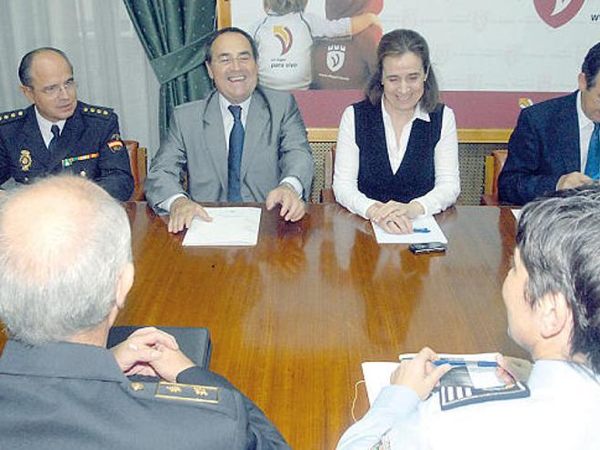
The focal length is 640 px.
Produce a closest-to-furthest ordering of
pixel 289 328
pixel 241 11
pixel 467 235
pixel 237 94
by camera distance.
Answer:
pixel 289 328 < pixel 467 235 < pixel 237 94 < pixel 241 11

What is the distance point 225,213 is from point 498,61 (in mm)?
2116

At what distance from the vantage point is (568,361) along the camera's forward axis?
3.11ft

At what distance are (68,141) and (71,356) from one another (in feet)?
6.87

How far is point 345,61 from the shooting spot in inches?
144

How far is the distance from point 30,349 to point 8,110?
3.48 metres

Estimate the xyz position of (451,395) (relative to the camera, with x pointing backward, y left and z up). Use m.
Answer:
(-0.97, -0.23, -0.26)

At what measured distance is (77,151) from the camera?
2.88m

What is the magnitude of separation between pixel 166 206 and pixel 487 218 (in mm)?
1140

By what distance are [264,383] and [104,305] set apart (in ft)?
1.44

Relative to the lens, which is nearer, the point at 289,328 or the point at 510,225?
the point at 289,328

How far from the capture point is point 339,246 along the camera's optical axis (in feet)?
6.60

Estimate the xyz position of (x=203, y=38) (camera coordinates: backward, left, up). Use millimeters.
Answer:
(-3812, 569, 1098)

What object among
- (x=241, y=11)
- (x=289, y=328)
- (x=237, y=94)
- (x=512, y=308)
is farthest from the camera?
(x=241, y=11)

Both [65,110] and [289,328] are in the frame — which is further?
[65,110]

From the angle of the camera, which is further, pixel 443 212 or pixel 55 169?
pixel 55 169

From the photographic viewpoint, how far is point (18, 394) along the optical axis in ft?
3.01

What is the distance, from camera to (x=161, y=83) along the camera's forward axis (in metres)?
3.86

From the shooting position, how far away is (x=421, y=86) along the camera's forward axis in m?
2.63

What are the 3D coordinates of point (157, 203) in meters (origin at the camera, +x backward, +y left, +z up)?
(-2.35, 0.51, 0.08)

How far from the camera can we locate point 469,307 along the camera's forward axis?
1629mm

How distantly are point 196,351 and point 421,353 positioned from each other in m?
0.48

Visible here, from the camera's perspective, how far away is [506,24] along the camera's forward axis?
3568 millimetres
